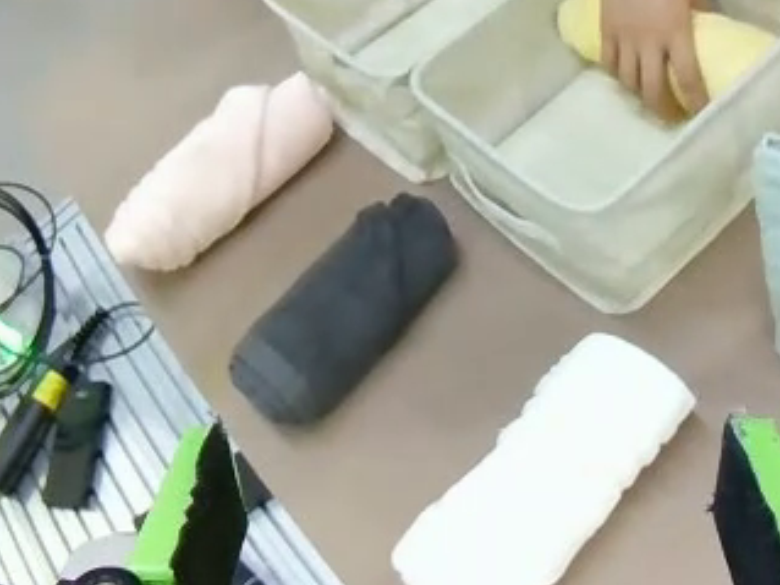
The side of the image the white towel at (504, 532) must move toward to reach the dark grey towel at (358, 294) is the left.
Considering only the image's vertical axis, the way the white towel at (504, 532) lies from the dark grey towel at (358, 294) is down.
